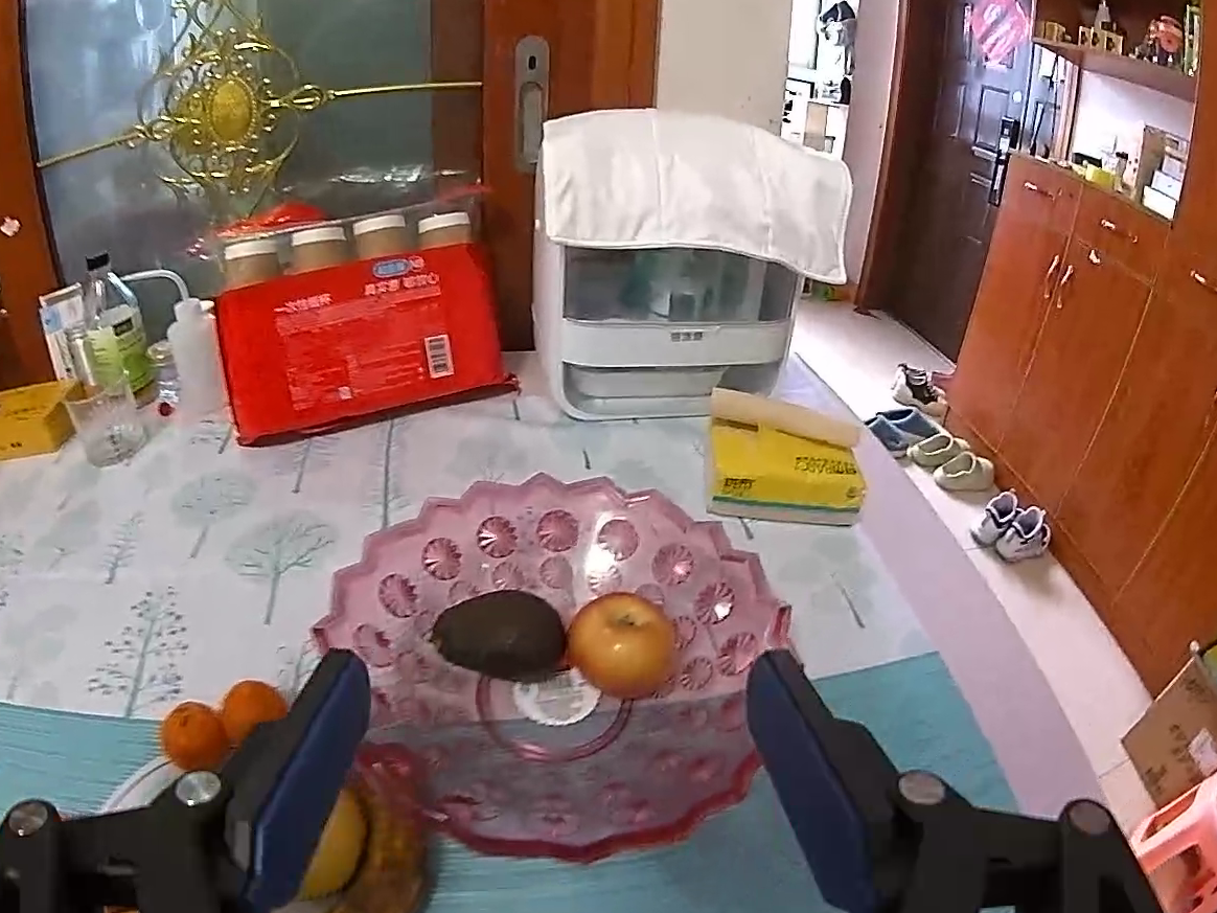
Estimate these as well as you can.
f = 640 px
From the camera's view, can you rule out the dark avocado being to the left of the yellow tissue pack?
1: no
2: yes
1
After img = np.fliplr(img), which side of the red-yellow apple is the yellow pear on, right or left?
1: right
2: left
1
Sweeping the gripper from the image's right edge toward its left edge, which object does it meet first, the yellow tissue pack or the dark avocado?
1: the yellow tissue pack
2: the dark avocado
1
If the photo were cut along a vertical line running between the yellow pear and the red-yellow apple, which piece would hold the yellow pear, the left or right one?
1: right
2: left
2
